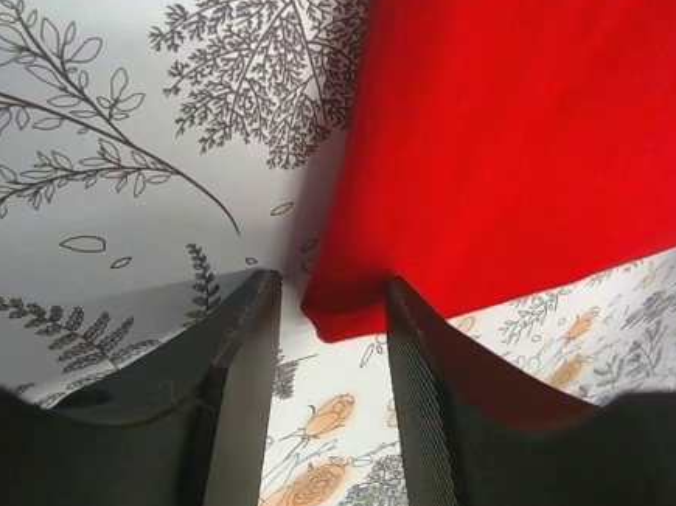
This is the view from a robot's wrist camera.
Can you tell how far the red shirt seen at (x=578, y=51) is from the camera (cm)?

15.2 centimeters

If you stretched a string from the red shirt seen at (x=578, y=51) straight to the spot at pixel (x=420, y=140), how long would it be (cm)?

5.3 centimeters

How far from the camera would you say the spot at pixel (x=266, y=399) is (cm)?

12.4 centimeters

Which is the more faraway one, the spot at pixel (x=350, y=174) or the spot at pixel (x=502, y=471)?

The spot at pixel (x=350, y=174)

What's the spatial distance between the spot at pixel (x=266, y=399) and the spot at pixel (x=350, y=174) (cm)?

5.1 centimeters

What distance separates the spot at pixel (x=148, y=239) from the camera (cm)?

12.5 centimeters

